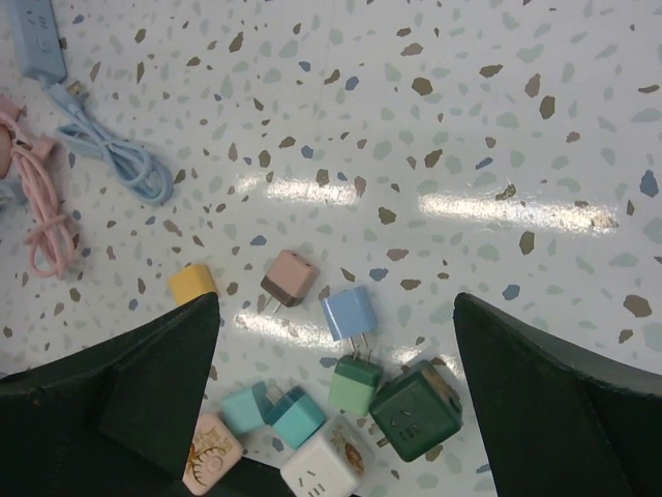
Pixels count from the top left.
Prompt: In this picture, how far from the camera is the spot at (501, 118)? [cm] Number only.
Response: 36.5

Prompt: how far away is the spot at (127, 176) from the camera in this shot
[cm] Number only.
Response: 47.7

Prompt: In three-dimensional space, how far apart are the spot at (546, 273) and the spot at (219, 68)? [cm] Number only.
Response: 40.4

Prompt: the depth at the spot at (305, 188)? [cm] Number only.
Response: 42.4

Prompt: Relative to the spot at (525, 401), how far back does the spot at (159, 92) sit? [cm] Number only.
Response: 39.3

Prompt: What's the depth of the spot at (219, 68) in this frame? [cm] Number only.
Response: 45.9

